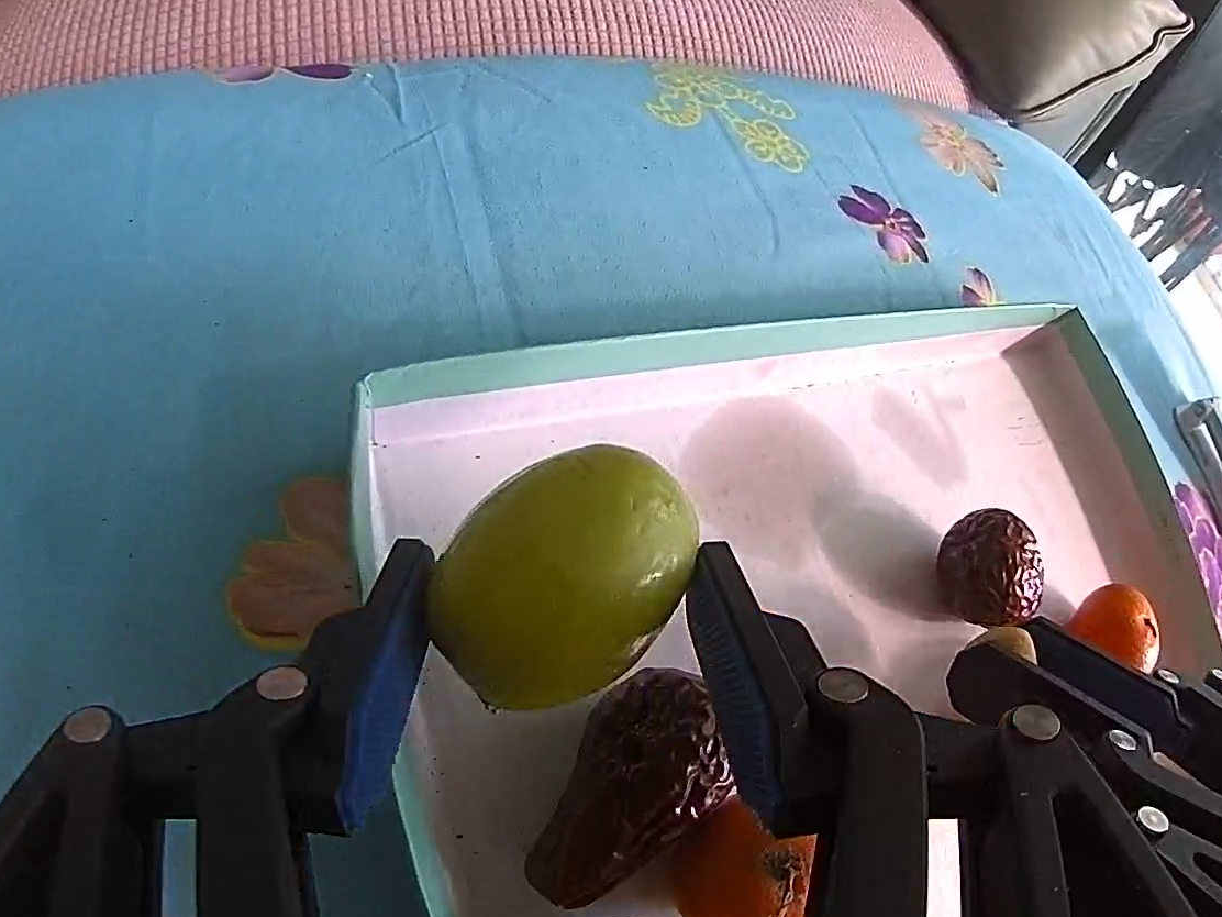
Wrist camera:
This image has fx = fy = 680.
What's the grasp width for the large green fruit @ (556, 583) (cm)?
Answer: Close to 4.8 centimetres.
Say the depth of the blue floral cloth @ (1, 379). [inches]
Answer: 5.8 inches.
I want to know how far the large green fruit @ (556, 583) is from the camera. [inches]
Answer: About 3.9 inches.
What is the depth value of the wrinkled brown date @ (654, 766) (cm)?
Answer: 11.3 centimetres, roughly.
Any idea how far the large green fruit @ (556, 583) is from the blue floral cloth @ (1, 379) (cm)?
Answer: I get 17.0 centimetres.
